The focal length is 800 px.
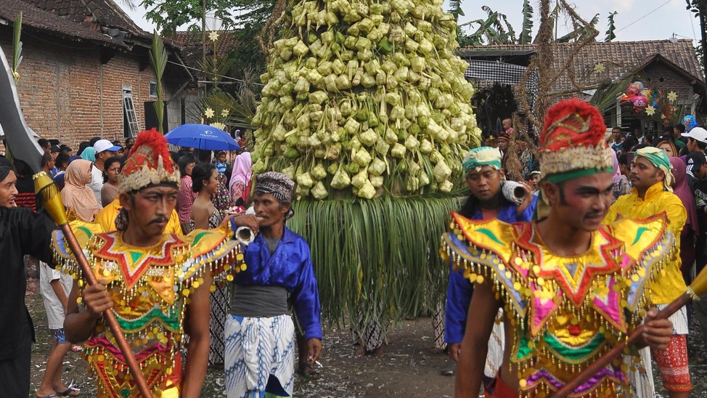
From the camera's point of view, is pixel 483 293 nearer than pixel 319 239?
Yes

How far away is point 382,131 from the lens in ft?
15.6

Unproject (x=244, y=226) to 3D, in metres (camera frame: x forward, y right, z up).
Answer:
(3.79, -0.52, -0.13)

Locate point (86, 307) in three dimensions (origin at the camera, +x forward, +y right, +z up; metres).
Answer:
(2.91, -0.98, -0.40)

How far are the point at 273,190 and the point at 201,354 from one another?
53.1 inches

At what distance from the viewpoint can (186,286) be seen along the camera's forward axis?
307 centimetres

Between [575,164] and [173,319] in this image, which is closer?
[575,164]

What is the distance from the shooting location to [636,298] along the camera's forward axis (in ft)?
8.39

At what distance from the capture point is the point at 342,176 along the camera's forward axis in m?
4.71

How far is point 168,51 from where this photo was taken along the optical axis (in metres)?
19.1

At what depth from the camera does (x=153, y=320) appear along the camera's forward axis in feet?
10.0

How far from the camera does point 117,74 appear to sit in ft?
60.8

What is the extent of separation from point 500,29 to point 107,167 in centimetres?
2246

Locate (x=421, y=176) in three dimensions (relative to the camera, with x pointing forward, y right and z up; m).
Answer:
(4.86, 0.41, 0.14)

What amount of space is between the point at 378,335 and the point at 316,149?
2245mm

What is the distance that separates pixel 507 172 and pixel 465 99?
4.23 feet

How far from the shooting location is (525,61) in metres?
21.1

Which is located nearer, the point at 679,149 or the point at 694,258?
the point at 694,258

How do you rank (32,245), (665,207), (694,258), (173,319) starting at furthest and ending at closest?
(694,258) → (665,207) → (32,245) → (173,319)

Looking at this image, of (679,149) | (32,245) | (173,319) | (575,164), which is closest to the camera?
(575,164)

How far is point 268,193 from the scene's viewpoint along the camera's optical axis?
424cm

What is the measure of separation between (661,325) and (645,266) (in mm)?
324

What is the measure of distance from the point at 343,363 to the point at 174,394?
3.42 metres
